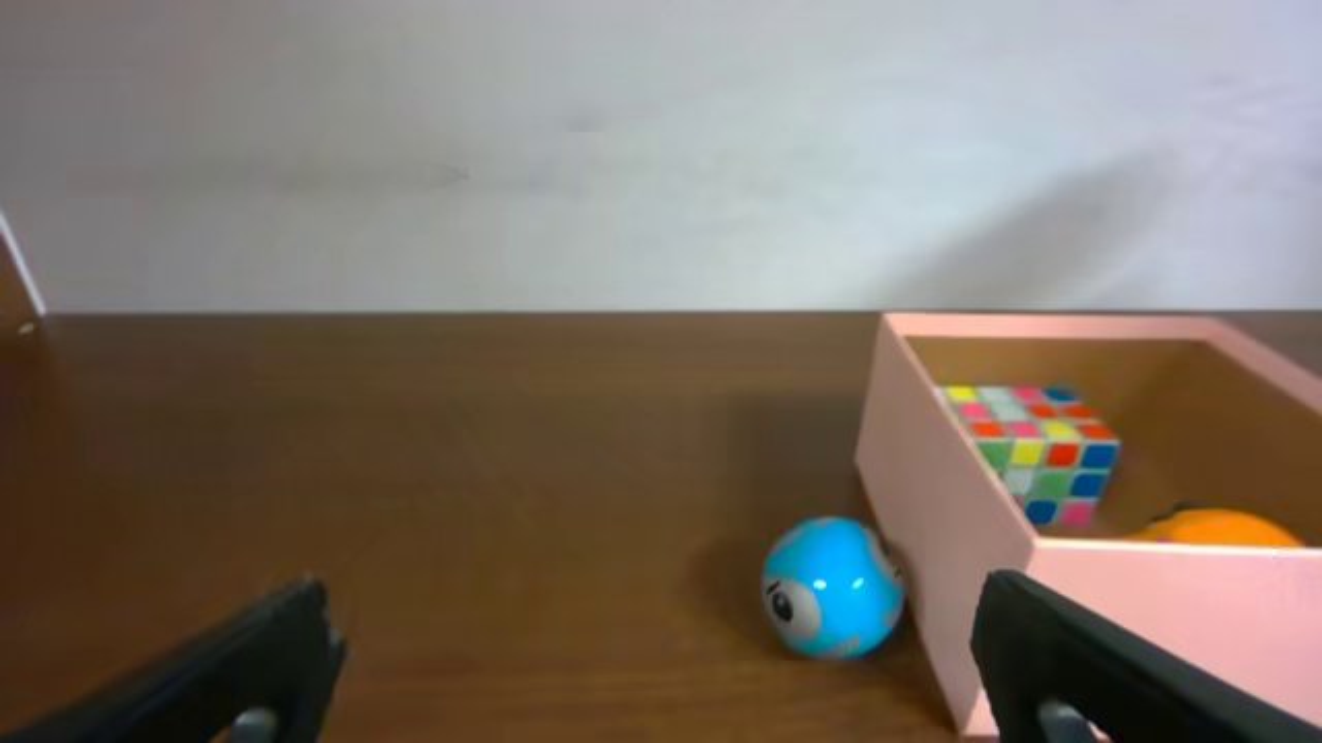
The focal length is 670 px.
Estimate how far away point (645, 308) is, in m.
0.63
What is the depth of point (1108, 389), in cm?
39.7
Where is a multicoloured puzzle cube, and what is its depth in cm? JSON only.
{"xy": [1048, 446], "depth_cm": 34.6}
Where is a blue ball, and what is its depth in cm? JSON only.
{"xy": [833, 587], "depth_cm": 26.7}
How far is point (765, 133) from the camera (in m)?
0.56
